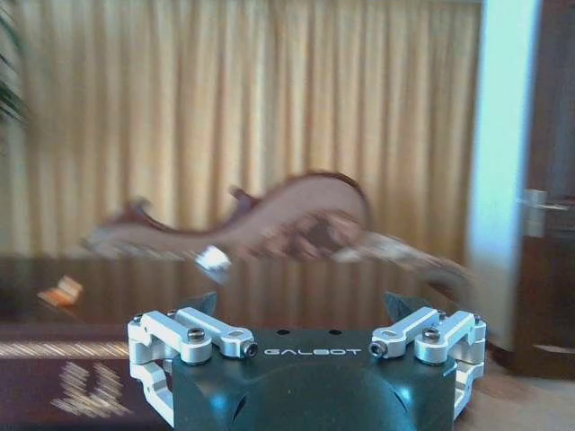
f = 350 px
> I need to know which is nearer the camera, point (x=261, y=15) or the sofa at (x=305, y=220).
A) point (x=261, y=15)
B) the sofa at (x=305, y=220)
B) the sofa at (x=305, y=220)
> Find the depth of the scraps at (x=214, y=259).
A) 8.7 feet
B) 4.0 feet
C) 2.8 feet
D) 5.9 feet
C) 2.8 feet
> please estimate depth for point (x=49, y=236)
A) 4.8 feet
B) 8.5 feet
B) 8.5 feet
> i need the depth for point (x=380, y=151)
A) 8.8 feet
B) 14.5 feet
A) 8.8 feet
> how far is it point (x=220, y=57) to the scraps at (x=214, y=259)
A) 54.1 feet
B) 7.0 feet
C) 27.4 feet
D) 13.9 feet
B) 7.0 feet
